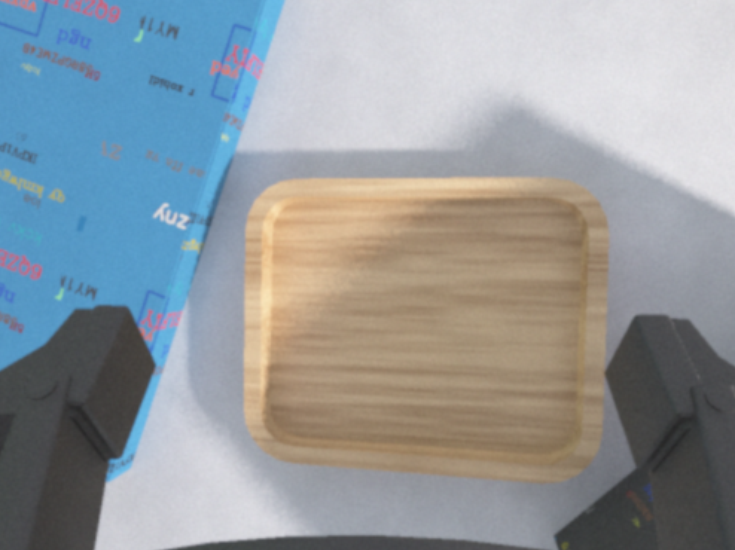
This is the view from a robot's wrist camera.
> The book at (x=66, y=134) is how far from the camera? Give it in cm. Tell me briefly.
The range from the camera to the book at (x=66, y=134) is 23.8 cm.
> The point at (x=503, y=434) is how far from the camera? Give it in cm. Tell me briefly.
The range from the camera to the point at (x=503, y=434) is 22.4 cm.
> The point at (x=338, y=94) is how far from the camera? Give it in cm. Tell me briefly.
The range from the camera to the point at (x=338, y=94) is 23.5 cm.
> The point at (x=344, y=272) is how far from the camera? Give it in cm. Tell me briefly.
The range from the camera to the point at (x=344, y=272) is 23.4 cm.
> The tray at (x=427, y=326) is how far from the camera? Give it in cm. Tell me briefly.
The range from the camera to the tray at (x=427, y=326) is 22.8 cm.
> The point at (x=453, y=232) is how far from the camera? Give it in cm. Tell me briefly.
The range from the camera to the point at (x=453, y=232) is 22.5 cm.
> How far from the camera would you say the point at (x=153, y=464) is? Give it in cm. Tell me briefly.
Looking through the camera, the point at (x=153, y=464) is about 25.5 cm away.
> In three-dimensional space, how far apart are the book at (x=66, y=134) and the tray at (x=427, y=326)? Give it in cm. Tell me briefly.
The estimated distance from the tray at (x=427, y=326) to the book at (x=66, y=134) is 17.9 cm.
